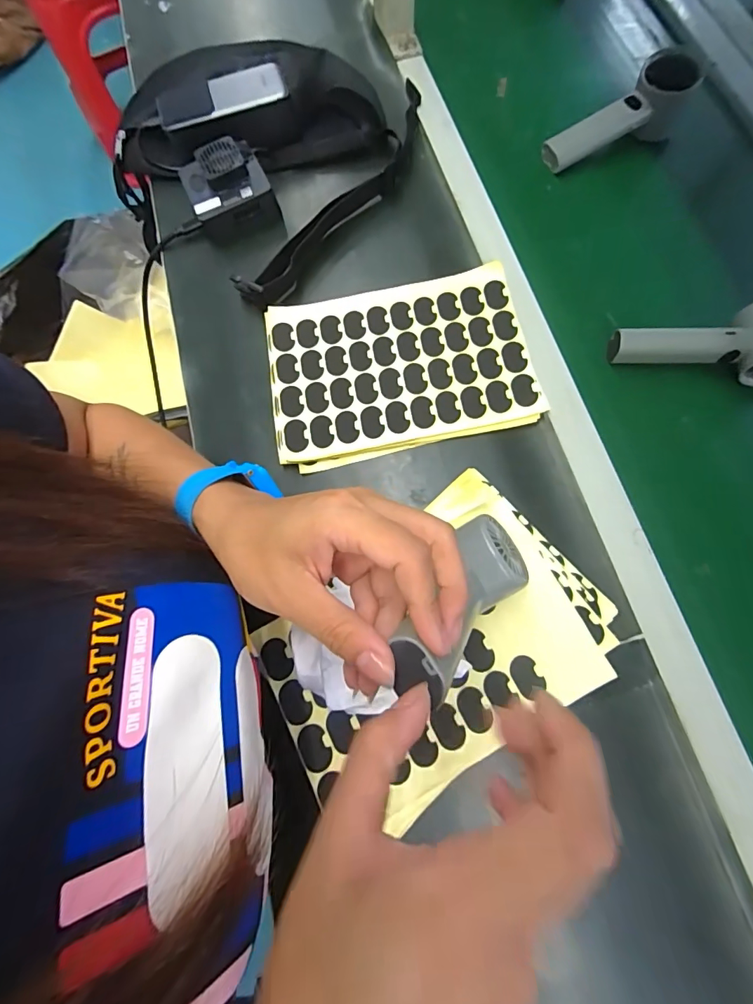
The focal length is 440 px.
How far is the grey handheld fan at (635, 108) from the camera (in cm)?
44.3
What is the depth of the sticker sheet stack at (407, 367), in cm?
39.2
